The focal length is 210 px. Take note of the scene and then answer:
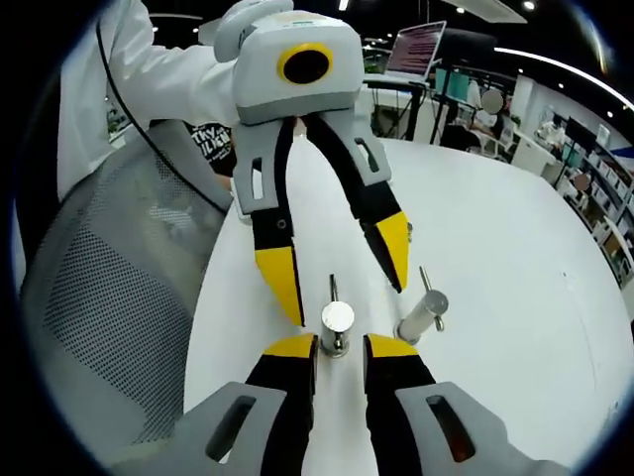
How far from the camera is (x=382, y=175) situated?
0.12 m

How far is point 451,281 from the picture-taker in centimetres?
20.9

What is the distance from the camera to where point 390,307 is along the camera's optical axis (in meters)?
0.19

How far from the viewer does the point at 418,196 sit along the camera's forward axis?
0.32m

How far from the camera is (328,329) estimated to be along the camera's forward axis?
0.12 meters

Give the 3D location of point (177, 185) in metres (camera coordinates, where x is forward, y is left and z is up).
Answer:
(0.214, 0.198, 0.074)

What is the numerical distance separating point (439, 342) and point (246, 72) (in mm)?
243

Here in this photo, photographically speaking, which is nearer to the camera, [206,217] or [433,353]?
[433,353]

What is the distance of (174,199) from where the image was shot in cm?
21.0

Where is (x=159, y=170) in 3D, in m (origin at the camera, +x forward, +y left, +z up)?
(0.187, 0.213, 0.091)

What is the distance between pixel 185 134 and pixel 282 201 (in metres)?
0.24

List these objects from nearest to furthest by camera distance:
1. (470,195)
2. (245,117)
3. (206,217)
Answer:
(245,117), (206,217), (470,195)

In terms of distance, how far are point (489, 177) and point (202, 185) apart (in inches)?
25.05

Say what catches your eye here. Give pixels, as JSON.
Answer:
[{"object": "thin cotter pin", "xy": [333, 288]}]

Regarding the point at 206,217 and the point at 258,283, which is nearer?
the point at 258,283

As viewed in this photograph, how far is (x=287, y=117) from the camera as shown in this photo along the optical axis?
0.11 meters

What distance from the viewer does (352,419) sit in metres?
0.12

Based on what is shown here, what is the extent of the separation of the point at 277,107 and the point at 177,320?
237mm
